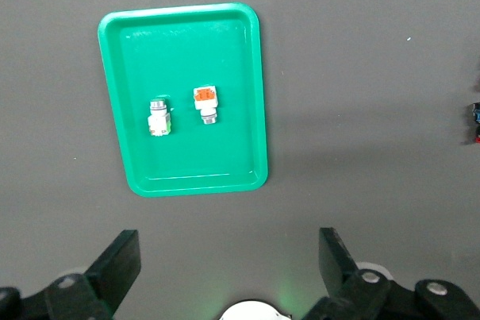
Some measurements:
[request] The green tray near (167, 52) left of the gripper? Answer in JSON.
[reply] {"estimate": true}
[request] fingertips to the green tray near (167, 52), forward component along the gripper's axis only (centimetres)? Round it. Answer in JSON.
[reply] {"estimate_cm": 38}
